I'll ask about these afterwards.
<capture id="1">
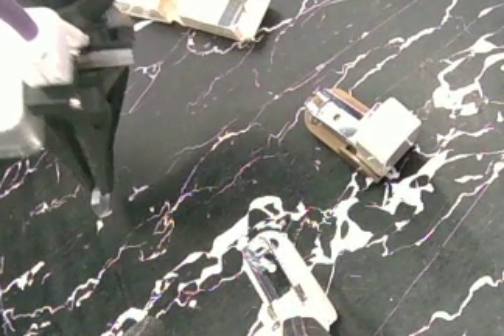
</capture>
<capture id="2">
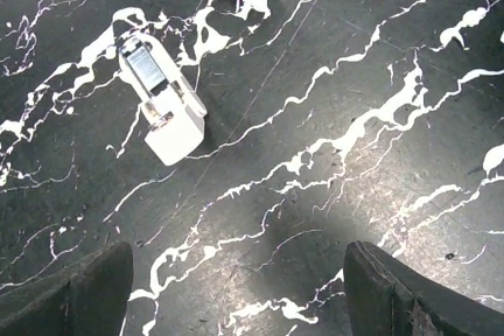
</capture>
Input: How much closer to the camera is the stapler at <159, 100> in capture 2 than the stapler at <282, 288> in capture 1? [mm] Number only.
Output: 47
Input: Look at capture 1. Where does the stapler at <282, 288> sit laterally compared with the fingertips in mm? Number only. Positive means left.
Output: -22
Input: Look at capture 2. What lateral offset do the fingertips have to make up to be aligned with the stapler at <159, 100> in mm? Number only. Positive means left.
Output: 47
